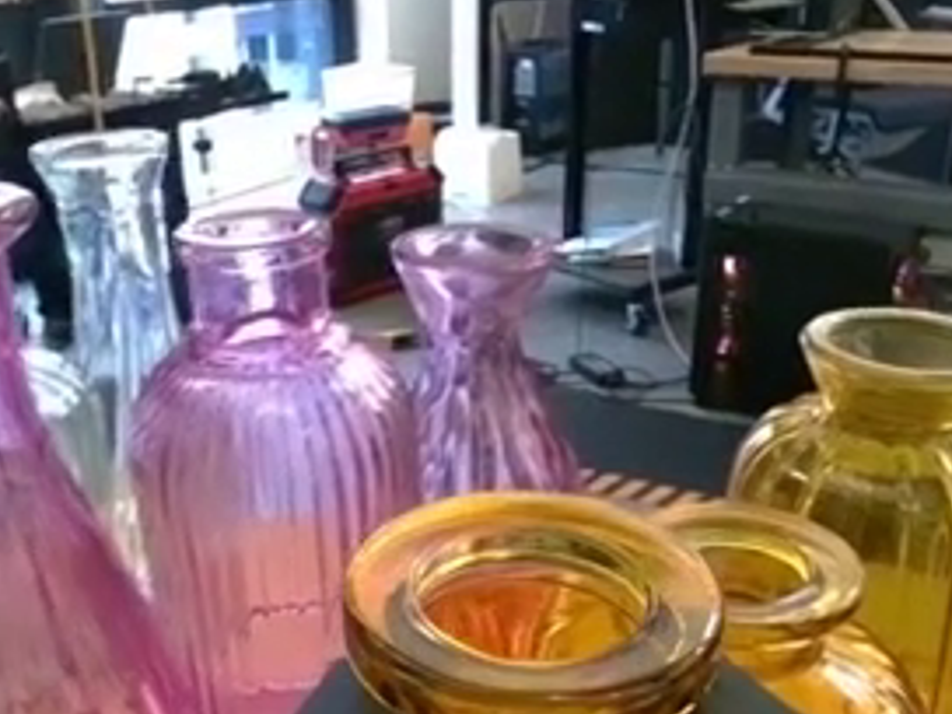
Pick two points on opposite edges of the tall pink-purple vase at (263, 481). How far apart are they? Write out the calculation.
True size: about 5.9 cm
Edges: (137, 500), (417, 460)
Size in the image = sqrt((417 - 137)^2 + (500 - 460)^2) = 283 px
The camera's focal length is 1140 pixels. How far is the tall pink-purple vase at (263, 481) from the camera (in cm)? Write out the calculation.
Distance from the camera = focal length * true size / size in the image = 1140 * 5.9 / 283 = 23.8 cm
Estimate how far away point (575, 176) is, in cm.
352.9
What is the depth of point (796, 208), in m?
2.739
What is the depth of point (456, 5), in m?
4.626
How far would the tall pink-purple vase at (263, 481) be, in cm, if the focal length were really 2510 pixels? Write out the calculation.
Distance from the camera = focal length * true size / size in the image = 2510 * 5.9 / 283 = 52.3 cm
